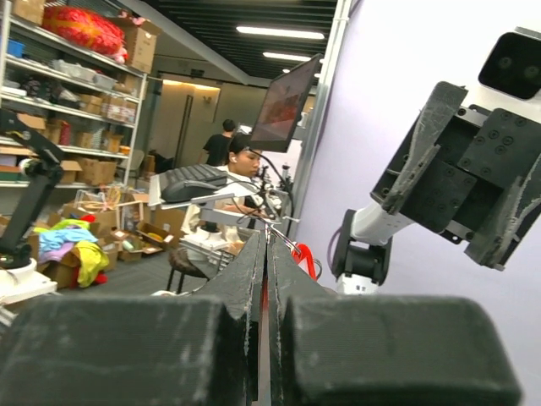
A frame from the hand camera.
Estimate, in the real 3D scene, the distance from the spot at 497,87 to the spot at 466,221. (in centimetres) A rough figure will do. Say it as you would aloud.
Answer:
Ten centimetres.
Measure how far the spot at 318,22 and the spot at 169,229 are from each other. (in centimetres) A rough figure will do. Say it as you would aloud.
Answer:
Two hundred seventy-five centimetres.
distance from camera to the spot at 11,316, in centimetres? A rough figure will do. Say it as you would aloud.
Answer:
Three centimetres.
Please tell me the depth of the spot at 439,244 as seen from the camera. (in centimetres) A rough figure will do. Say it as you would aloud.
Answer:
Seventy centimetres.
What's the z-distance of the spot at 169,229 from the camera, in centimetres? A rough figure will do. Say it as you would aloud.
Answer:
Three hundred seventy-three centimetres.
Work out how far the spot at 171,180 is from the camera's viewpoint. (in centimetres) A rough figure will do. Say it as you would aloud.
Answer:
Sixty-nine centimetres.
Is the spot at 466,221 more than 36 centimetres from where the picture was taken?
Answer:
No.
